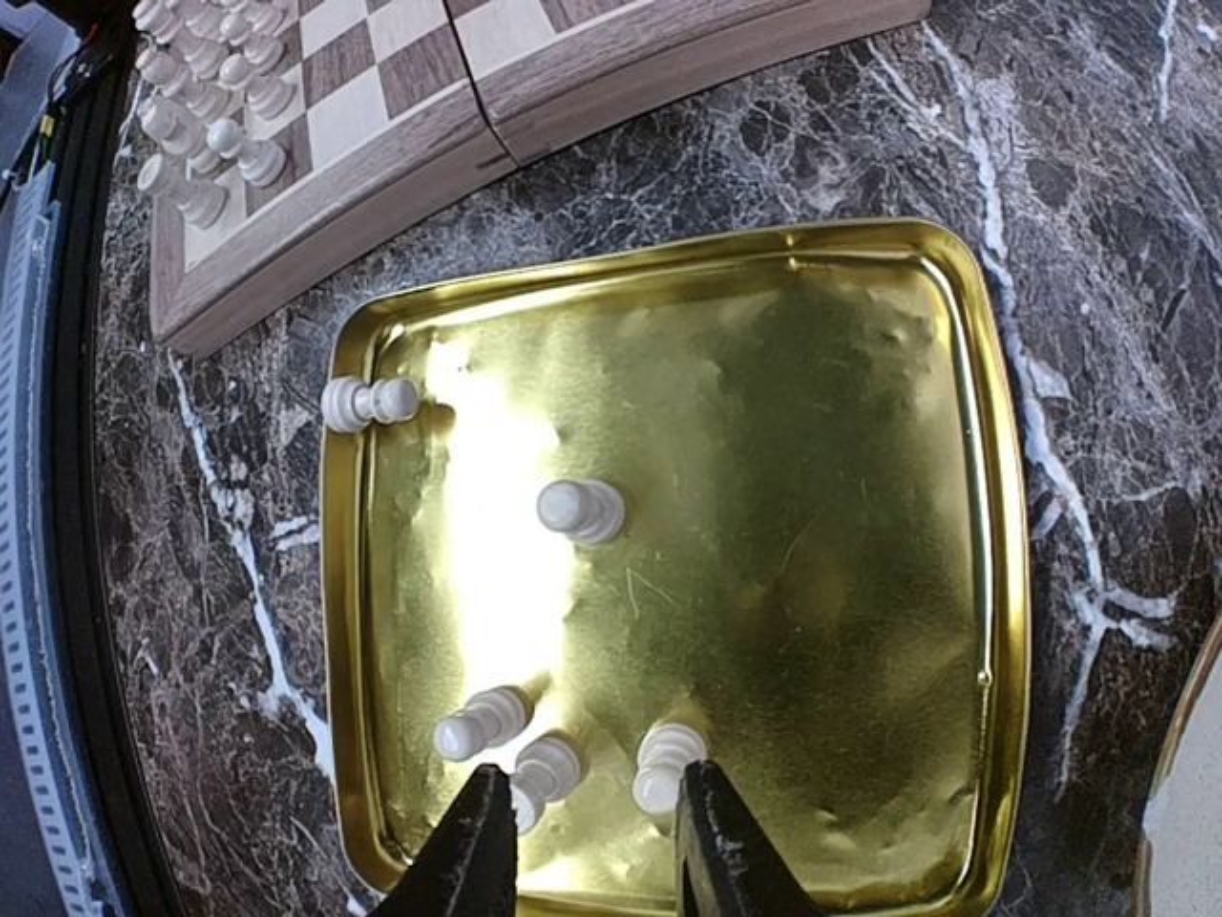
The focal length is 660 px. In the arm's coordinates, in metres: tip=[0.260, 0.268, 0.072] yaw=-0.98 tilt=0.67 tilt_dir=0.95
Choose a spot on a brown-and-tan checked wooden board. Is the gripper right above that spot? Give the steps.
Brown-and-tan checked wooden board: pixel (388, 134)
Spot straight below the gripper: (663, 715)
Error right in the picture: about -0.074 m
Error up in the picture: about 0.161 m
Picture right, in the arm's axes = (cos(yaw), sin(yaw)) = (cos(-0.98), sin(-0.98)) = (0.557, -0.830)
Picture up, in the arm's axes = (-sin(yaw), cos(yaw)) = (0.830, 0.557)
Move = error right * picture right + error up * picture up = -0.074 * (0.557, -0.830) + 0.161 * (0.830, 0.557) = (0.092, 0.151) m
New position = tip + move = (0.260, 0.268) + (0.092, 0.151) = (0.352, 0.419) m
Distance to move = sqrt(0.092^2 + 0.151^2) = 0.177 m
Lined up (within 0.02 m)? 0.177 >= 0.02, so no
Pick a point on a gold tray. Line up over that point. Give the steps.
Gold tray: pixel (787, 392)
Spot straight below the gripper: (663, 715)
Error right in the picture: about 0.032 m
Error up in the picture: about 0.077 m
Picture right, in the arm's axes = (cos(yaw), sin(yaw)) = (cos(-0.98), sin(-0.98)) = (0.557, -0.830)
Picture up, in the arm's axes = (-sin(yaw), cos(yaw)) = (0.830, 0.557)
Move = error right * picture right + error up * picture up = 0.032 * (0.557, -0.830) + 0.077 * (0.830, 0.557) = (0.082, 0.016) m
New position = tip + move = (0.260, 0.268) + (0.082, 0.016) = (0.342, 0.284) m
Distance to move = sqrt(0.082^2 + 0.016^2) = 0.084 m
Already lined up (within 0.02 m)? 0.084 >= 0.02, so no
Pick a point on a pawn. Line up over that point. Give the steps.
Pawn: pixel (270, 94)
Spot straight below the gripper: (663, 715)
Error right in the picture: about -0.125 m
Error up in the picture: about 0.194 m
Picture right, in the arm's axes = (cos(yaw), sin(yaw)) = (cos(-0.98), sin(-0.98)) = (0.557, -0.830)
Picture up, in the arm's axes = (-sin(yaw), cos(yaw)) = (0.830, 0.557)
Move = error right * picture right + error up * picture up = -0.125 * (0.557, -0.830) + 0.194 * (0.830, 0.557) = (0.091, 0.212) m
New position = tip + move = (0.260, 0.268) + (0.091, 0.212) = (0.351, 0.480) m
Distance to move = sqrt(0.091^2 + 0.212^2) = 0.231 m
Already lined up (within 0.02 m)? 0.231 >= 0.02, so no
